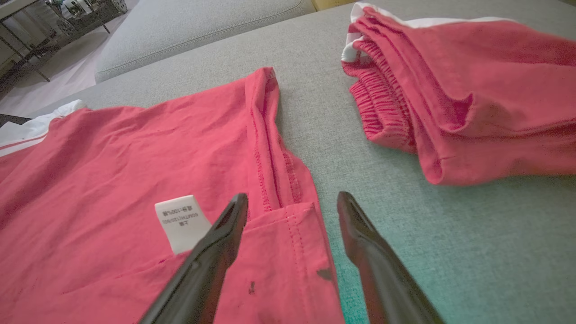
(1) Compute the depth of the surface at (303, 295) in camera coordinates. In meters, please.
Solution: Roughly 0.103 meters
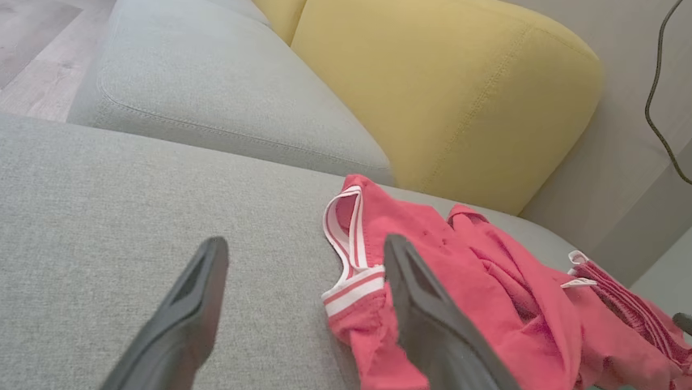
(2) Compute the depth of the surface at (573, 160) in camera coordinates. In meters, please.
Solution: Roughly 0.853 meters
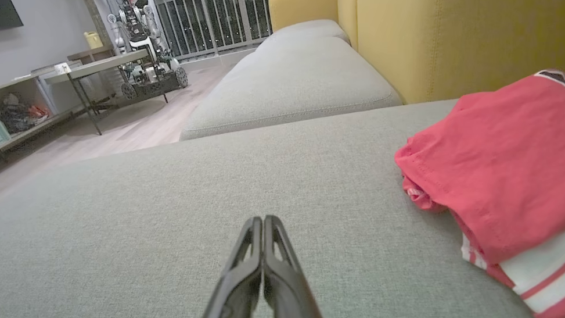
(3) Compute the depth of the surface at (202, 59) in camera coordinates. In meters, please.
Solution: Roughly 4.130 meters
